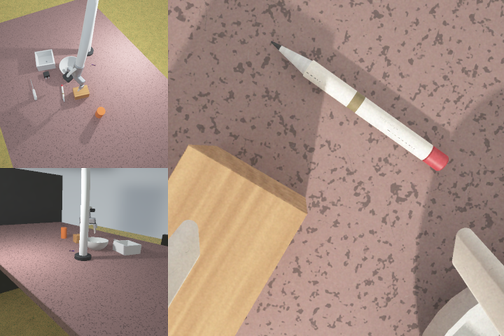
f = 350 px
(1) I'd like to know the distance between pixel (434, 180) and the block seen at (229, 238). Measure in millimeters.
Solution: roughly 128 mm
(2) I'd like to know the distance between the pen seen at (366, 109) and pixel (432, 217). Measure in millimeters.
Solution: roughly 78 mm
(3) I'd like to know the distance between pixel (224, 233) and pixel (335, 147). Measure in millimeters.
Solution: roughly 87 mm
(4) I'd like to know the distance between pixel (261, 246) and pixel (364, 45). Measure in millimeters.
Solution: roughly 131 mm
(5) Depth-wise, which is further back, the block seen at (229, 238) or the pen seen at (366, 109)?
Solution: the pen
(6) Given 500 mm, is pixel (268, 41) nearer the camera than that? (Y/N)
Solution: Y
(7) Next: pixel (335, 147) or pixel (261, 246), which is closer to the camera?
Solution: pixel (261, 246)
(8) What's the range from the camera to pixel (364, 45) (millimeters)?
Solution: roughly 212 mm
